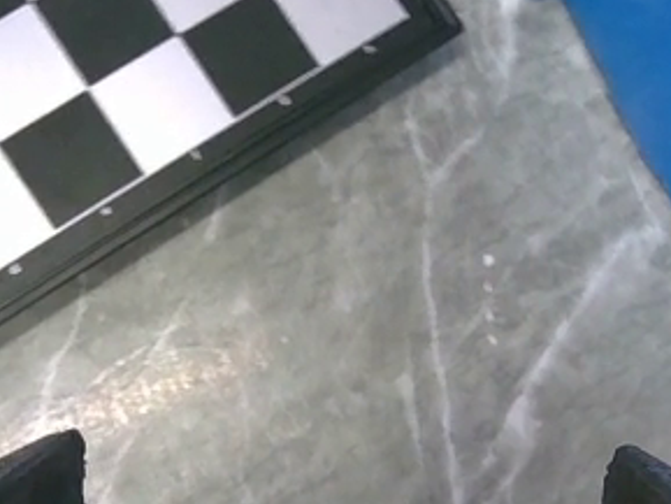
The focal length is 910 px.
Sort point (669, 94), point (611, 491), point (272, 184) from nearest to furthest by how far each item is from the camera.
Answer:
point (611, 491), point (669, 94), point (272, 184)

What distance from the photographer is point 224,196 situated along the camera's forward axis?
0.336 m

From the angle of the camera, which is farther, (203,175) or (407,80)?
(407,80)

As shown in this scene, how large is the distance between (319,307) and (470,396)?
0.209 ft

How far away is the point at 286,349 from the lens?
0.327 metres

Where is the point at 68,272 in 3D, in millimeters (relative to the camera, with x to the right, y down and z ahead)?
(-89, 7, 308)

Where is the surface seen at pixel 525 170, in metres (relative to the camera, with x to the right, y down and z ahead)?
(0.072, -0.030, 0.344)

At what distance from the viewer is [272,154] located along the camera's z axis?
0.340 metres

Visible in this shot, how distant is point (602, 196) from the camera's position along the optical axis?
344mm

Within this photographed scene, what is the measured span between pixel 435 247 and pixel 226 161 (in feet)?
0.268

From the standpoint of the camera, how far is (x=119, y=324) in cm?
32.5

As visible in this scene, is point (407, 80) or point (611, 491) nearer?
point (611, 491)

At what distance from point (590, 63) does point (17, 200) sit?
215 millimetres

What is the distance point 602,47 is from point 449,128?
63 mm

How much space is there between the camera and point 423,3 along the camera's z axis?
0.331 m

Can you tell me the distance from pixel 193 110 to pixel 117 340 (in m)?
0.084

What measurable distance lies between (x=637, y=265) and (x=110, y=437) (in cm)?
20.3

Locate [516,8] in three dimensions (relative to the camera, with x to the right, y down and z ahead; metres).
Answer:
(0.070, -0.092, 0.355)

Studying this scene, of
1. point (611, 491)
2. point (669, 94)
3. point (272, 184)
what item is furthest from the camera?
point (272, 184)

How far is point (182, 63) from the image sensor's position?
0.322 meters

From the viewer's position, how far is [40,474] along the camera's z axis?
129mm

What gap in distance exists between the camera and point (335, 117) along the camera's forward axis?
1.127 ft
